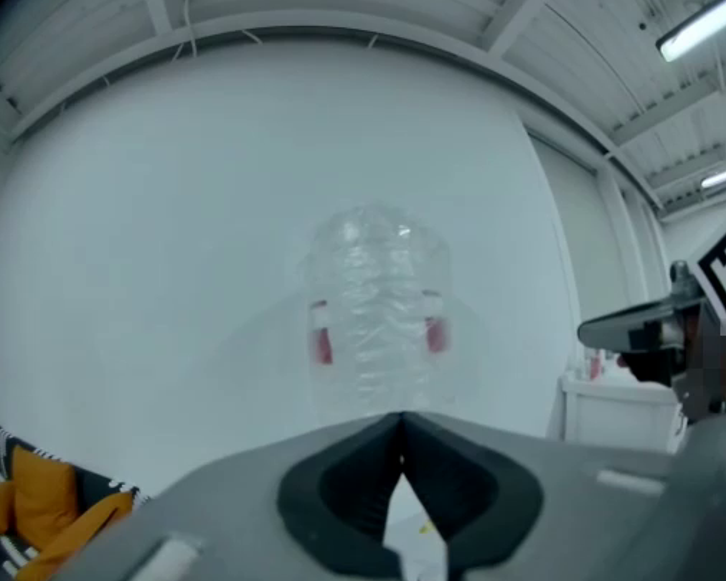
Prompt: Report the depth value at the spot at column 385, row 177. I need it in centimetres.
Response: ~71.9 centimetres

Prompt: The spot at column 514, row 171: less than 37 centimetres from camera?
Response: no

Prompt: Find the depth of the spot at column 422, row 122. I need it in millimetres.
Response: ~816 millimetres

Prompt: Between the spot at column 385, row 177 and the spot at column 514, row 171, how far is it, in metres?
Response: ~0.754 metres

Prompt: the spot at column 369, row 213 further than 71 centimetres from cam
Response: no

